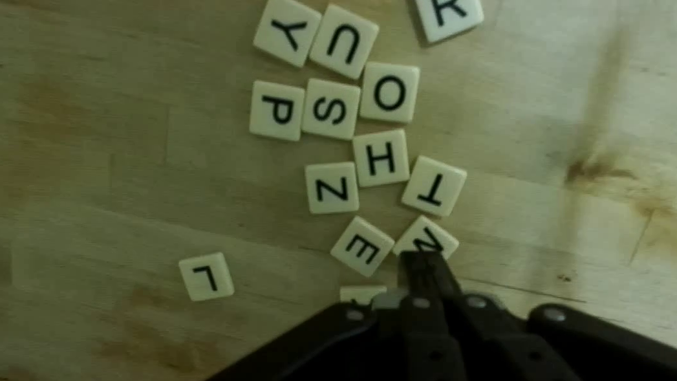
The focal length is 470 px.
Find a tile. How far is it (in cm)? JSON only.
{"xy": [347, 31], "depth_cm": 15.8}
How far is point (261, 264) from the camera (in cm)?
19.4
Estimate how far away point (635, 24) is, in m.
0.153
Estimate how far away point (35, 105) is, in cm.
18.1
